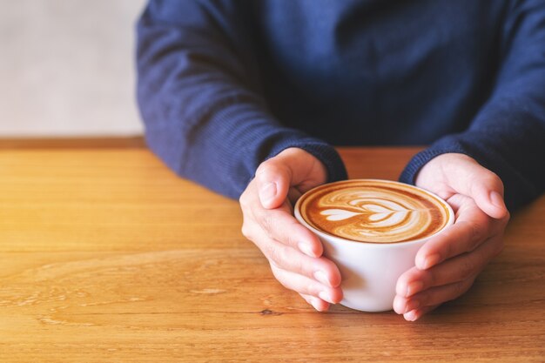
1. I'm wondering how far the cup rim at (365, 243) is from the sweater cuff at (317, 153).
5.5 inches
2. I want to know how far the surface at (3, 305) is from the camera.
23.5 inches
3. Please compute the straight-line distance between the surface at (501, 301) and the white coffee cup at (371, 263).
4.2 inches
4. Is the sweater cuff at (317, 153) less than 20 inches away from where the picture was taken? Return a boolean.
false
5. depth from camera for the cup rim
22.0 inches
6. Please tell me the depth of the white coffee cup as seen from the camera.
22.0 inches
7. Determine whether the surface at (107, 291) is positioned at a distance of less than 47 inches from the camera. Return a boolean.
true
